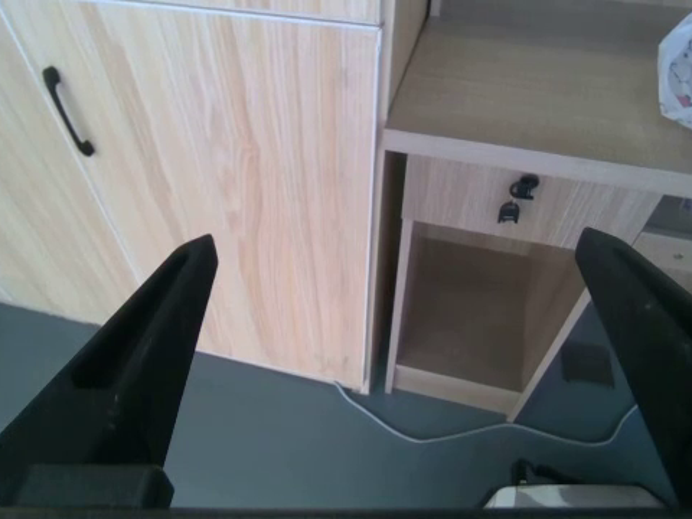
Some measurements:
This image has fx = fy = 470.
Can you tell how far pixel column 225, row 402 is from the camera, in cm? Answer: 105.6
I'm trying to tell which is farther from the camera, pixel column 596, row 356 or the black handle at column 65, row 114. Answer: pixel column 596, row 356
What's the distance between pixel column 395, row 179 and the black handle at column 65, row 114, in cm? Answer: 43.7
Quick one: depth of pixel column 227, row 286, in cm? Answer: 83.6
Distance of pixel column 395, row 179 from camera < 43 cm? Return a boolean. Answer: False
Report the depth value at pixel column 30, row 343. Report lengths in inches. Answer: 45.0
